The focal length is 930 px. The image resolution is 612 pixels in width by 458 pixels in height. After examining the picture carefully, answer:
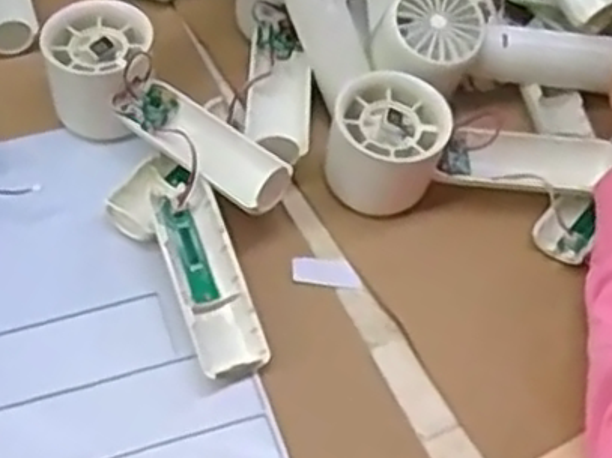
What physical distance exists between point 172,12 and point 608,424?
1.113 feet

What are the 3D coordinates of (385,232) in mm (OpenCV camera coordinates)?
(41, 1, 492)

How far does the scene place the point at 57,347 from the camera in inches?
16.99

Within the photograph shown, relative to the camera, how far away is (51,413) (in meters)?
0.41

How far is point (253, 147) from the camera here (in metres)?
0.45

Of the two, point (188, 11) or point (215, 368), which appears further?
point (188, 11)

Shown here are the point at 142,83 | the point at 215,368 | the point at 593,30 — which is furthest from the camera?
the point at 593,30

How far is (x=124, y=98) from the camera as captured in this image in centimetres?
46.7

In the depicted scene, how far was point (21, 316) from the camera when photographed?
437 millimetres

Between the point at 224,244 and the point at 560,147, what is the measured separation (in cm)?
19.0

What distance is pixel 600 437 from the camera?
1.337 feet

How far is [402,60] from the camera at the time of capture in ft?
1.63

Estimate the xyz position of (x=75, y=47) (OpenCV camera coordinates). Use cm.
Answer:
(-12.1, -9.6, 47.6)

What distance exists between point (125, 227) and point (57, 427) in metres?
0.10

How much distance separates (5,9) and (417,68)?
0.24m

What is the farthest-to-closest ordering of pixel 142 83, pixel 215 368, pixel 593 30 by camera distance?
pixel 593 30, pixel 142 83, pixel 215 368

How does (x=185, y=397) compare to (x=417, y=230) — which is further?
(x=417, y=230)

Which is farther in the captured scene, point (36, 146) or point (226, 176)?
point (36, 146)

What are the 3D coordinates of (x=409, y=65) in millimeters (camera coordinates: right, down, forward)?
(55, -87, 497)

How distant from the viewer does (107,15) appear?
1.595ft

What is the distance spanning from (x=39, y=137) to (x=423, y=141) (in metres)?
0.21

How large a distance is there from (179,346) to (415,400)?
0.11 meters

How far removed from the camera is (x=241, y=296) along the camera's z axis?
43.9 cm
